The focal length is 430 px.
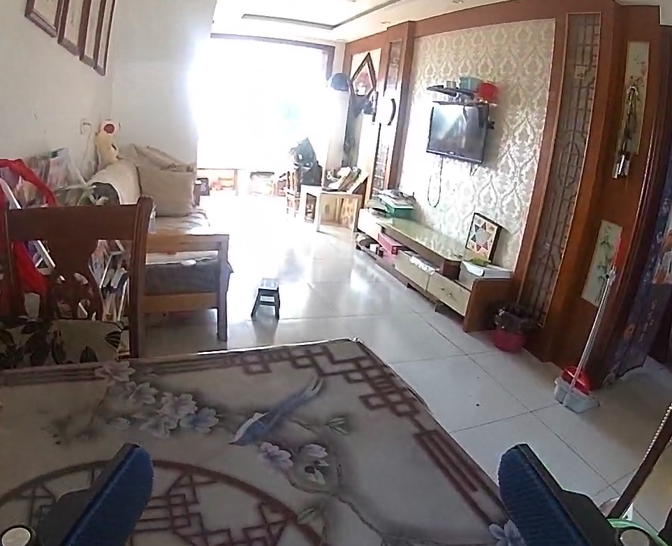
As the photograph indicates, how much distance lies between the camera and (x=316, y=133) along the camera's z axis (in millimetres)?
5344

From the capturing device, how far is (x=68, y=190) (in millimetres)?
1400

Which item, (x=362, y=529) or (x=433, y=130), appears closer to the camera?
(x=362, y=529)

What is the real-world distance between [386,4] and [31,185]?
11.716 ft

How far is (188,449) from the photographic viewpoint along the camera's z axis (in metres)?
0.47

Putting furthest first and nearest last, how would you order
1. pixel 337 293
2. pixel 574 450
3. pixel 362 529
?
pixel 337 293
pixel 574 450
pixel 362 529

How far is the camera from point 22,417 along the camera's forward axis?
1.518 feet

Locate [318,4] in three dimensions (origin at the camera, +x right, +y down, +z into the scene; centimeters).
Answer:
(-15.1, -269.8, 368.0)

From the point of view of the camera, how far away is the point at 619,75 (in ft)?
6.15

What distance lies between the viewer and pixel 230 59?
4718 millimetres

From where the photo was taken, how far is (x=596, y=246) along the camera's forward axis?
2161 millimetres

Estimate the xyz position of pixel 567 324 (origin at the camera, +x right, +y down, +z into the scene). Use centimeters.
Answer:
(141.6, 27.5, 234.2)

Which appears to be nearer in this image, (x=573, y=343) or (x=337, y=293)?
(x=573, y=343)

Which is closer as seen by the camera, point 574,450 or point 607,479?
point 607,479

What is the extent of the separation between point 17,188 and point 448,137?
311.2cm

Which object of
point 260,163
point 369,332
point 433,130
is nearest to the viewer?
point 369,332

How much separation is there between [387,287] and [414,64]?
2.29 m

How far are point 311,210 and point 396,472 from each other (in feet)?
15.54

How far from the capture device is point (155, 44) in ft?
9.79

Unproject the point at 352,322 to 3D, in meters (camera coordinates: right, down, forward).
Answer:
(0.104, 0.309, 2.695)

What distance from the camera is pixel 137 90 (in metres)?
3.10

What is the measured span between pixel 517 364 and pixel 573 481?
0.99 m

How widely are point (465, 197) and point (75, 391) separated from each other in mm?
3216
